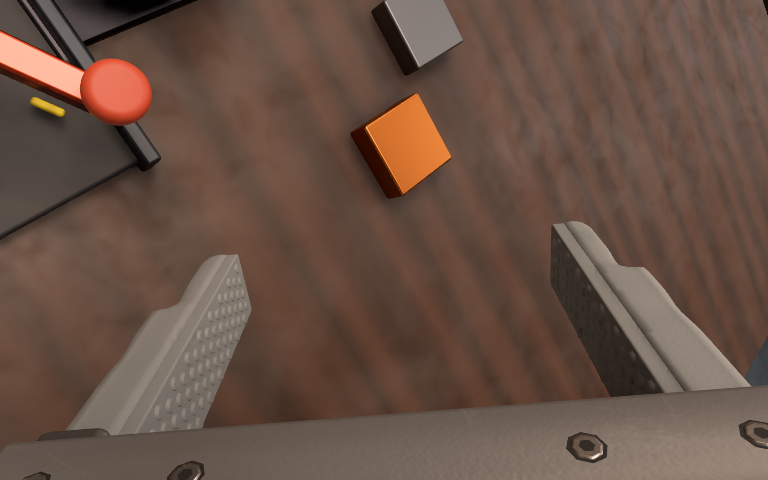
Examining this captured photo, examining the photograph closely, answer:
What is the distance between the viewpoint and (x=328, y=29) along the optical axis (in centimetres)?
34.4

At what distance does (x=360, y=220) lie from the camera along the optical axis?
1.146ft

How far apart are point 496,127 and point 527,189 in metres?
0.055

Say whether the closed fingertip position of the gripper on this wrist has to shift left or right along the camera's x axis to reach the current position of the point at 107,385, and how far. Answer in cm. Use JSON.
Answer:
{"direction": "left", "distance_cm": 5.9}

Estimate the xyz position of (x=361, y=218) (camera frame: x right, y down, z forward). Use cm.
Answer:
(-1.4, -1.4, 35.0)

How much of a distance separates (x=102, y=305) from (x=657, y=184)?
0.484 metres

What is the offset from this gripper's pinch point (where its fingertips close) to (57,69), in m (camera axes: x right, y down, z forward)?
(-0.125, -0.072, 0.040)

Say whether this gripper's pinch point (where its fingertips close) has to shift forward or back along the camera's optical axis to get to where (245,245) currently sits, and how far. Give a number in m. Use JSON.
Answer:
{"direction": "forward", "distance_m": 0.145}

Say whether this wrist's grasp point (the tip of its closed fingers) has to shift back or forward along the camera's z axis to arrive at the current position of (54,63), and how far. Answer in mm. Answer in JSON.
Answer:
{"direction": "forward", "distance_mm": 40}

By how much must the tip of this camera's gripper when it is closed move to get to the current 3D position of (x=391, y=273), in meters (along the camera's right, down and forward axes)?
(0.001, 0.014, 0.196)

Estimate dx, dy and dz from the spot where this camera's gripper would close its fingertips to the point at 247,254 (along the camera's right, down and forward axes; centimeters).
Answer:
(-8.1, 0.0, 14.6)

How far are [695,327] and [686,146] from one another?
0.525m

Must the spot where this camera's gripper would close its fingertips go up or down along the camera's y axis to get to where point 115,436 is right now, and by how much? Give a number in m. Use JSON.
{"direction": "down", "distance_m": 0.020}

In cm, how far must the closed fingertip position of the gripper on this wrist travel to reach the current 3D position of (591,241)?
5.5

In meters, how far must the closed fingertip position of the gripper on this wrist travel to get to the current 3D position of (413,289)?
0.207

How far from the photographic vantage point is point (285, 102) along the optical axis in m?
0.326

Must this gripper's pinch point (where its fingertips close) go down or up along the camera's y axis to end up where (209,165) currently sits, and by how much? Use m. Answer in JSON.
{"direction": "up", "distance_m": 0.049}

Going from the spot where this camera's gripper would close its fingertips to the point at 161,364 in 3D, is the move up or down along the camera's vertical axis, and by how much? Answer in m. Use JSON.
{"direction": "down", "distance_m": 0.018}

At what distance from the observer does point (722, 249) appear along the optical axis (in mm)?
583

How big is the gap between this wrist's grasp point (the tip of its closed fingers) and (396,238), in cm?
20.0
